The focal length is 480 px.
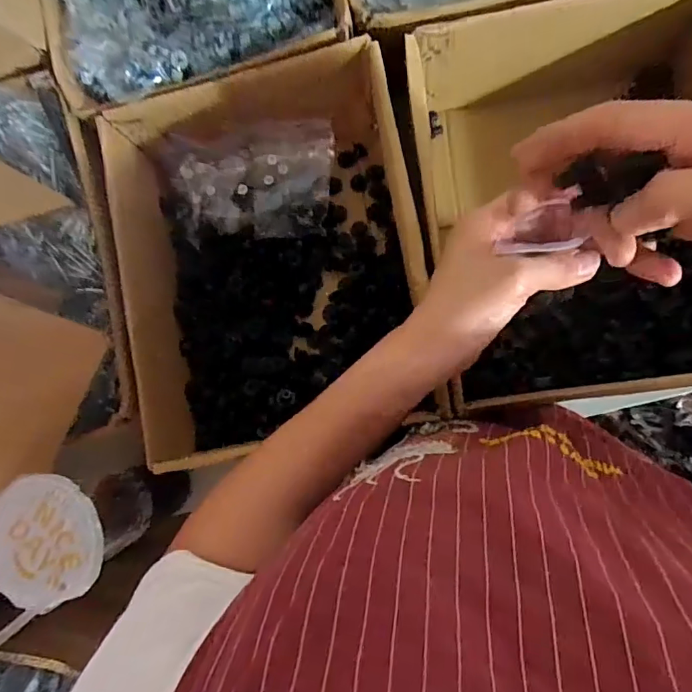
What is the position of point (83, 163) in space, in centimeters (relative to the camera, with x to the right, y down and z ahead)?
(-23.3, -16.2, 42.6)

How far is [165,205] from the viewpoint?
0.492 meters

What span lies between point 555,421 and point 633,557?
0.207 m

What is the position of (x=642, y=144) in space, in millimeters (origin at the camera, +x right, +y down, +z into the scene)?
(129, -88, 210)

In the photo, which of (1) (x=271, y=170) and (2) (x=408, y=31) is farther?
(1) (x=271, y=170)

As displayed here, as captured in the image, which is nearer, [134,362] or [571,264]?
[571,264]

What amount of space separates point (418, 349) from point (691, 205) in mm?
144

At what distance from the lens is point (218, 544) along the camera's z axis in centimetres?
33.1

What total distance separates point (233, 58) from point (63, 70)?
0.152 metres

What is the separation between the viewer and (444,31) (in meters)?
0.381

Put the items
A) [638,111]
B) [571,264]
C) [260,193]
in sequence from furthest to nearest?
[260,193], [571,264], [638,111]

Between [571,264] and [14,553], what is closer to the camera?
[571,264]

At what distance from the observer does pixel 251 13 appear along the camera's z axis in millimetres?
424

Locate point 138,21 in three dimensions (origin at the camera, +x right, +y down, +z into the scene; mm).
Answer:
(-191, -298, 440)

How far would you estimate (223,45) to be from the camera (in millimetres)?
430

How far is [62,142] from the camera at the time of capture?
17.07 inches

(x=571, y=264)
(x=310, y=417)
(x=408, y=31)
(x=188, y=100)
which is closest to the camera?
(x=571, y=264)

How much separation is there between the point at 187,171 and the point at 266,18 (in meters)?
0.158

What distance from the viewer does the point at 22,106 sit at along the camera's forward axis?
0.436 metres

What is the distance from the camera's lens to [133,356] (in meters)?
0.399

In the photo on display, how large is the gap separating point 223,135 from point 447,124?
8.87 inches

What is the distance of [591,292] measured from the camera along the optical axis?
430 mm

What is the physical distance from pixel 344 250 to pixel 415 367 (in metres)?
0.248
